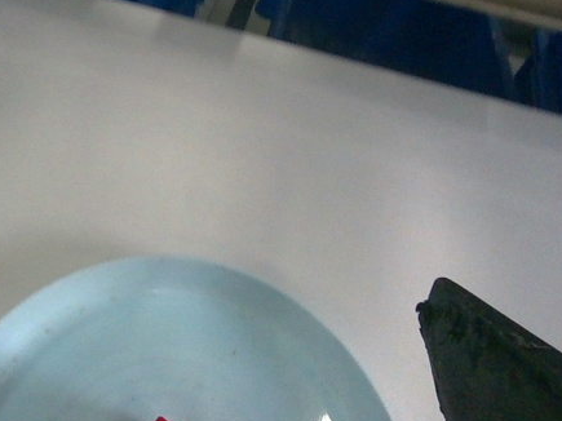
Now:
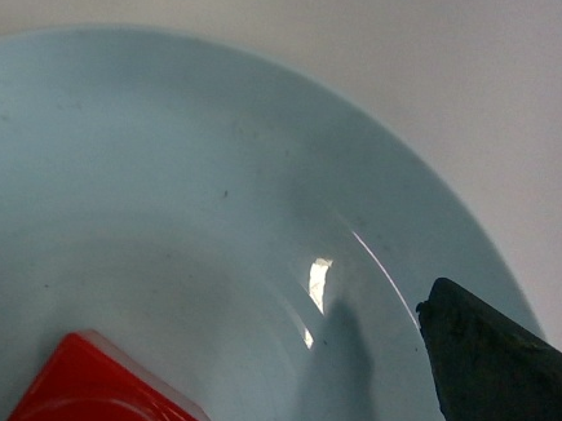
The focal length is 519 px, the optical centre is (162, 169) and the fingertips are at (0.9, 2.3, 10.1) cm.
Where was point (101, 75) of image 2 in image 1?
[168, 280]
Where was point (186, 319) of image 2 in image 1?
out of view
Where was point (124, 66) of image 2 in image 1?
[181, 276]
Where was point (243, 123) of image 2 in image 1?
[245, 311]
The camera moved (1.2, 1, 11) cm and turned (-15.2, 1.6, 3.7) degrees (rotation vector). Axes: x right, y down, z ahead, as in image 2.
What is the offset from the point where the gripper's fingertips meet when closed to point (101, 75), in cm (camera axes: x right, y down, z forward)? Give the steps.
Match in image 1: (168, 280)
Lens distortion: small
With the camera's turn undone = (168, 280) rotated by (15.2, -1.6, -3.7) degrees = (156, 141)
Disparity in y = 141 − 75 = 66 px
Pixels from centre = 141 − 169 = -28 px
Depth = (focal length × move down − pixels from centre × move ahead) / disparity = (519 × 1 − (-28) × 11) / 66 = (519 − (-308)) / 66 = 827 / 66 = 12.5 cm
Right of the camera = (x − centre x) × depth / focal length = (101 − 162) × 12.5 / 519 = -1.5 cm
Down from the camera = (y − centre y) × depth / focal length = (75 − 169) × 12.5 / 519 = -2.3 cm
Offset = (right, down, depth) − fingertips = (-1.5, -2.3, 12.5) − (0.9, 2.3, 10.1) = (-2.4, -4.6, 2.4) cm
If I closed now, would that point be between the fingertips? no
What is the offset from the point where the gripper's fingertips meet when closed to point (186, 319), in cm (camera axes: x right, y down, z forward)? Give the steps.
Match in image 1: out of view, so can't triangulate
Depth by eye ≈ 11.8 cm
Right of the camera = (x − centre x) × depth / focal length = (186 − 162) × 11.8 / 519 = 0.5 cm
Down from the camera = (y − centre y) × depth / focal length = (319 − 169) × 11.8 / 519 = 3.4 cm
Offset = (right, down, depth) − fingertips = (0.5, 3.4, 11.8) − (0.9, 2.3, 10.1) = (-0.4, 1.1, 1.7) cm
If I closed now, would that point be between the fingertips? no
